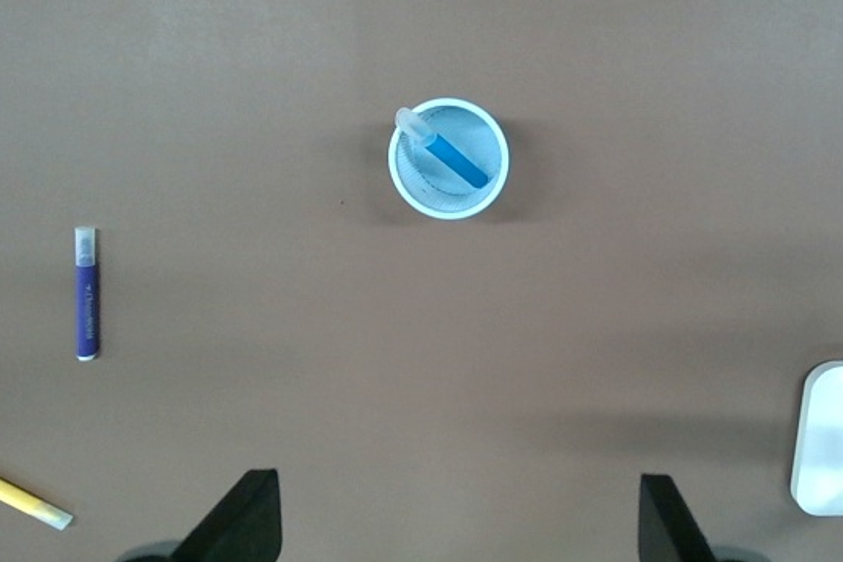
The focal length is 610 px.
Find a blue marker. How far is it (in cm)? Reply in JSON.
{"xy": [86, 259], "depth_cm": 56.7}
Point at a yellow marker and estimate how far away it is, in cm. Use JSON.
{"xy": [48, 515], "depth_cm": 63.5}
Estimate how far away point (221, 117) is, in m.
0.544
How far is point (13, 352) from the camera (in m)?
0.599
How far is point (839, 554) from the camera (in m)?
0.662
